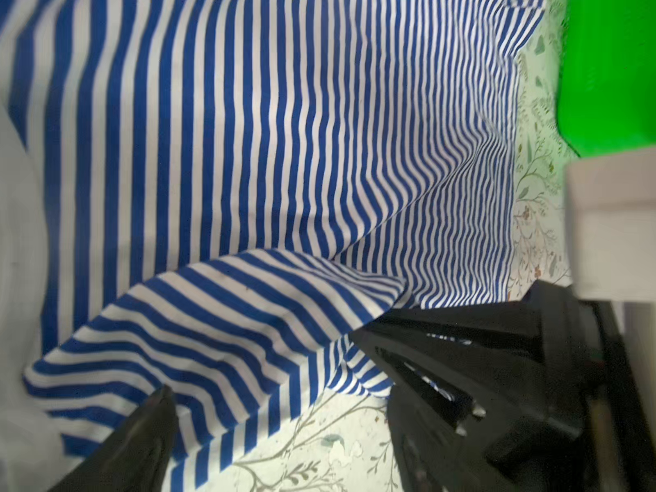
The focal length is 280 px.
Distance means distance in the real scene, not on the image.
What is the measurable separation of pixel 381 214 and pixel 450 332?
0.08 metres

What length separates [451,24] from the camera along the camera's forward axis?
0.761 ft

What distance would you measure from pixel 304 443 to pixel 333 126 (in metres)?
0.18

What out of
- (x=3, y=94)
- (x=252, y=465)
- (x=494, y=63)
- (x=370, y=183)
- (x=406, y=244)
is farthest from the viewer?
(x=494, y=63)

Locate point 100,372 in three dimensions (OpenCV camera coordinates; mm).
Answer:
(-90, 47, 98)

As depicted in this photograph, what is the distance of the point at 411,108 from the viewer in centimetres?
20.8

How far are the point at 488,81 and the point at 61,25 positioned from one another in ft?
1.03

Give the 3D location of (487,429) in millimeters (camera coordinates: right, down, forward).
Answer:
(60, 66, 115)

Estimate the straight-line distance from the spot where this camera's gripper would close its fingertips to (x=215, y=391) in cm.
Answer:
4.8

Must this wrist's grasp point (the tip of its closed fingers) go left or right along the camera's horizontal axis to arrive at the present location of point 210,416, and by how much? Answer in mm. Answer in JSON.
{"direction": "left", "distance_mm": 41}

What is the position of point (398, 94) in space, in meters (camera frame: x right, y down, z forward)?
(0.047, -0.099, 0.199)

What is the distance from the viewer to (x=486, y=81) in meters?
0.27

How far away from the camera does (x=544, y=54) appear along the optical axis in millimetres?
352

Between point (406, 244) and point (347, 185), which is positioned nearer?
point (347, 185)

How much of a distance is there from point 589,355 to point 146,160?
19.4 centimetres

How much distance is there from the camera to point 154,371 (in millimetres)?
109

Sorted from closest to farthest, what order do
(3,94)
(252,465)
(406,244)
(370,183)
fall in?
(3,94) < (252,465) < (370,183) < (406,244)

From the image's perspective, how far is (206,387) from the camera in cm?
11.9

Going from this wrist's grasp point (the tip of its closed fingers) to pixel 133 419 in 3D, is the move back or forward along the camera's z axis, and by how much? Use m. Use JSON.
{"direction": "back", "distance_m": 0.025}

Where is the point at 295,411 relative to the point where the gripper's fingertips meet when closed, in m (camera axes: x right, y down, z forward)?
(-0.006, 0.034, 0.053)

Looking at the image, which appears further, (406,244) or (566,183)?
(406,244)

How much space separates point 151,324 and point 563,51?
1.708 feet

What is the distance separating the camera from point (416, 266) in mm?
217

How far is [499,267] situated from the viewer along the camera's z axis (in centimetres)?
29.7

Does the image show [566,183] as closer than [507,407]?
Yes

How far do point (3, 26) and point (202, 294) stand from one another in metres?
0.11

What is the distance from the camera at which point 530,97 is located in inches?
13.34
